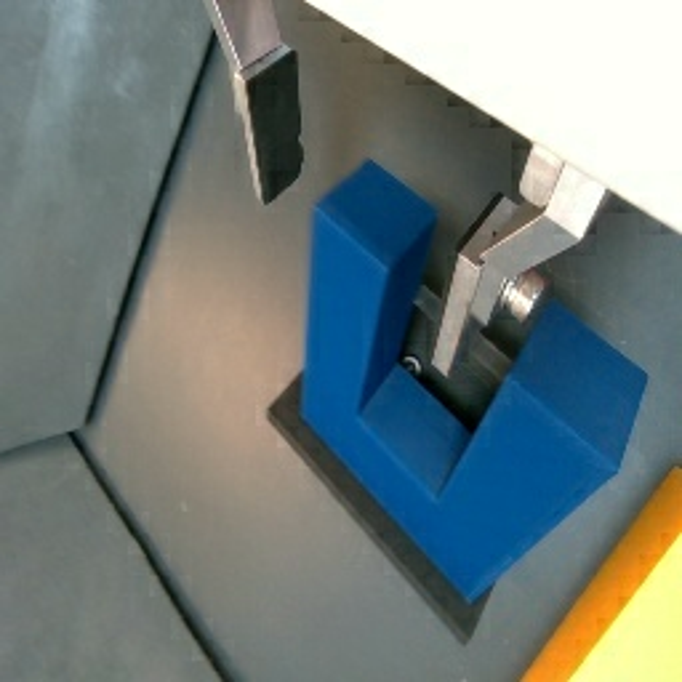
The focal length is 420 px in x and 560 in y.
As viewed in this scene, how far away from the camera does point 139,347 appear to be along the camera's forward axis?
30.3 cm

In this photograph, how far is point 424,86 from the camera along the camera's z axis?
0.686 feet

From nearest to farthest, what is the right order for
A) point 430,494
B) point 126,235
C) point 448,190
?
point 430,494
point 448,190
point 126,235

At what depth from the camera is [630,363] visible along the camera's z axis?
11.5cm

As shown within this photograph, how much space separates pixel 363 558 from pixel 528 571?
8.4 cm

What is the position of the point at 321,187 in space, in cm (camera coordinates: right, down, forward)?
(-0.7, -6.5, 23.6)

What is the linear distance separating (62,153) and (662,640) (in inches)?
13.89

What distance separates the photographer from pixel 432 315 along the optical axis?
16.3 centimetres

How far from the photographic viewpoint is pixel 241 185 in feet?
0.85

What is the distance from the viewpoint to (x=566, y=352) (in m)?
0.12

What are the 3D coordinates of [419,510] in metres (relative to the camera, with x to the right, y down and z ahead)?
(0.036, 0.053, 0.172)

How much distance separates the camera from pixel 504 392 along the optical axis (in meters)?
0.11

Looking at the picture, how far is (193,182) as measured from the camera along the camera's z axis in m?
0.28

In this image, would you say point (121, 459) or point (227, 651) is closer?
point (227, 651)

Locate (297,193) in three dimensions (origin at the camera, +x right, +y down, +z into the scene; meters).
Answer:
(-0.021, -0.065, 0.243)

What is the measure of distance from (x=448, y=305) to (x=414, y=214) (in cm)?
2.5

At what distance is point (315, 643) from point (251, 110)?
0.22m

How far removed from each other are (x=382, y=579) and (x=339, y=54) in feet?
0.71

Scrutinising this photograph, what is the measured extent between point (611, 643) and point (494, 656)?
6.7cm

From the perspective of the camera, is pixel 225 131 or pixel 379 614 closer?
pixel 379 614

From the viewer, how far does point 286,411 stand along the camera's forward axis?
212 mm

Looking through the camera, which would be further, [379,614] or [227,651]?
[227,651]

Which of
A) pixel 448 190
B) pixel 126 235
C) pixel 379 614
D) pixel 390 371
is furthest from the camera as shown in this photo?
pixel 126 235
